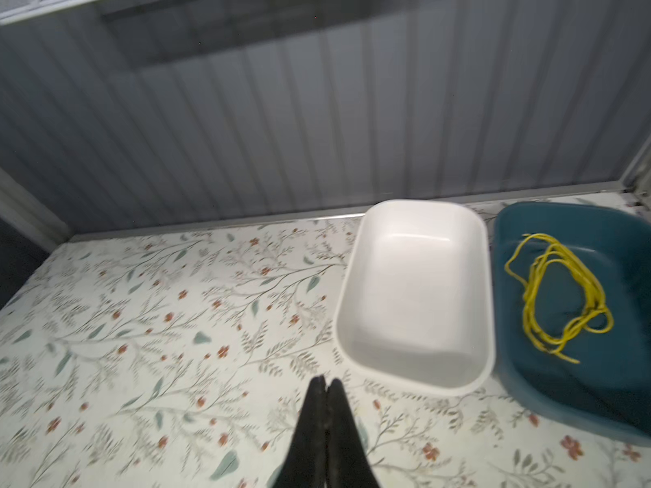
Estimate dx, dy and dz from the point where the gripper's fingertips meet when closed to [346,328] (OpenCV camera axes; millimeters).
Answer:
(25, 46, 235)

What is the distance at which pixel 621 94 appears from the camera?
1.208 ft

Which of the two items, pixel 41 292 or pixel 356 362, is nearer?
pixel 356 362

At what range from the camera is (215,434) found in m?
0.326

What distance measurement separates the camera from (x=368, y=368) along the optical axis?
273 millimetres

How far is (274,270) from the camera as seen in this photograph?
0.464 meters

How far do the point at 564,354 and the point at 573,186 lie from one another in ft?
1.038

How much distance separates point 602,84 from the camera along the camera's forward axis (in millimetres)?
362

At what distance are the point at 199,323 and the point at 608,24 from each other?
0.650m

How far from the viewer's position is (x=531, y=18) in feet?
1.048

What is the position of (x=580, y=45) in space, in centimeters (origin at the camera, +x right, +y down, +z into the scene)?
(31.8, -23.2, 33.4)

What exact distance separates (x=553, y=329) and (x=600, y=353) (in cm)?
4.2

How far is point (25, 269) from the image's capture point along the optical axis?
0.622 metres

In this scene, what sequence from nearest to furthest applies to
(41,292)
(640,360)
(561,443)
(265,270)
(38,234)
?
(561,443), (640,360), (265,270), (41,292), (38,234)

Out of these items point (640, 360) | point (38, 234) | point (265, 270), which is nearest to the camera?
point (640, 360)

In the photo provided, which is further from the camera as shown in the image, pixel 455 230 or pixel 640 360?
pixel 455 230

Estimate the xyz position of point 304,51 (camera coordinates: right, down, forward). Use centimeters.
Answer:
(-2.8, -24.4, 36.4)

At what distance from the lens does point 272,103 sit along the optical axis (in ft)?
1.377

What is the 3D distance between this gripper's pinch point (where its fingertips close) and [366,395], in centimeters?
25.6

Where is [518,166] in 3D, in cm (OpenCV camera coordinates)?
(32.9, -12.4, 45.9)

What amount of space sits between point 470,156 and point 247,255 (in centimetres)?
41.8

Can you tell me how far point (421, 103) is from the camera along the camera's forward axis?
15.72 inches

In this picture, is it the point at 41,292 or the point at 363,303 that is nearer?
the point at 363,303

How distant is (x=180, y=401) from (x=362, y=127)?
1.462 ft

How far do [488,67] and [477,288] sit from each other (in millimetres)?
275

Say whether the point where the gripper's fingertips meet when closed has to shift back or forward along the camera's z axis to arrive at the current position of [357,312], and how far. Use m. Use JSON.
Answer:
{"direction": "forward", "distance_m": 0.275}

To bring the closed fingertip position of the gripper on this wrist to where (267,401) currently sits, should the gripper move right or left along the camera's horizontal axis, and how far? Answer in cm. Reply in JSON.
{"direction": "left", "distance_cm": 6.9}
